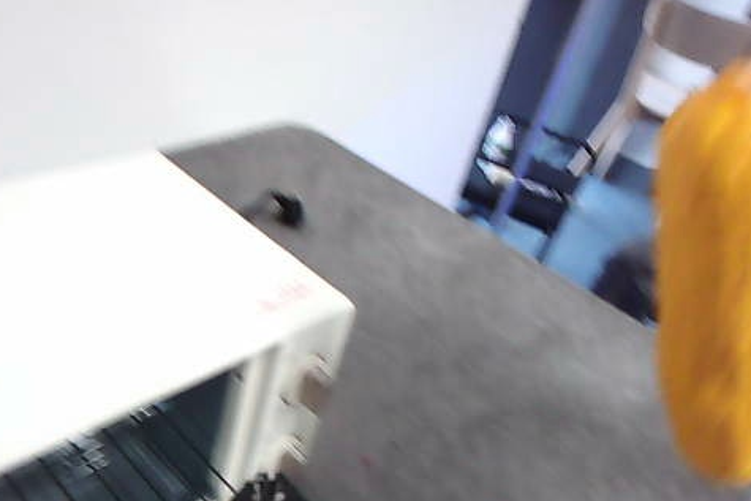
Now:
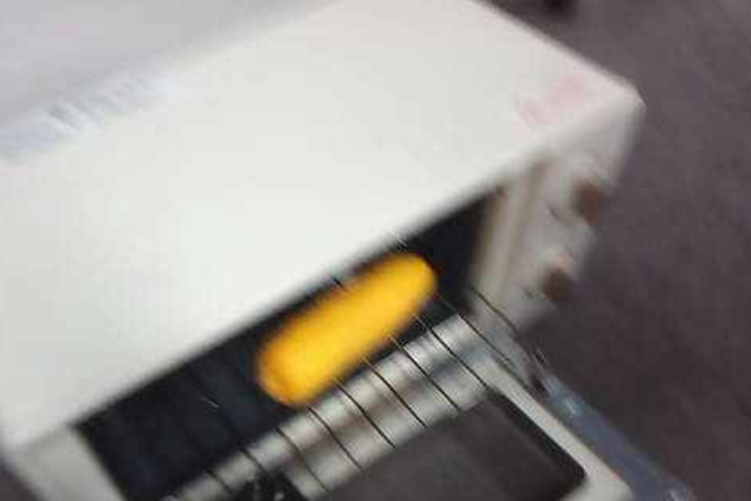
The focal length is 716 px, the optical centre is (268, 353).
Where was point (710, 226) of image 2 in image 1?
[414, 423]
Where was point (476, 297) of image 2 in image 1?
[218, 480]
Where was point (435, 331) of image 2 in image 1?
out of view
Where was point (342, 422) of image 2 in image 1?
out of view
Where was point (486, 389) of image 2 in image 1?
out of view
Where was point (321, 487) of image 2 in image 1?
out of view
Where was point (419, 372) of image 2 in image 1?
out of view
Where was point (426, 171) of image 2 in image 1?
[170, 351]
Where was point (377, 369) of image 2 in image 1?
out of view
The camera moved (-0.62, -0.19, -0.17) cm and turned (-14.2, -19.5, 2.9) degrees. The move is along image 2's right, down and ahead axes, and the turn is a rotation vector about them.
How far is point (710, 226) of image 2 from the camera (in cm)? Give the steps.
Match in image 1: (414, 423)
Lens distortion: small
With the camera's turn undone = (414, 423) rotated by (14.2, 19.5, -2.9) degrees = (702, 224)
Parallax in x = 702 - 710 = -8 px, too small to triangulate
Depth ≈ 57.4 cm
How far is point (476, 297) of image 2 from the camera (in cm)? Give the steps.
Match in image 1: (218, 480)
Lens distortion: small
With the camera's turn undone = (218, 480) rotated by (14.2, 19.5, -2.9) degrees = (469, 297)
Parallax in x = 469 - 476 = -7 px, too small to triangulate
Depth ≈ 47.3 cm
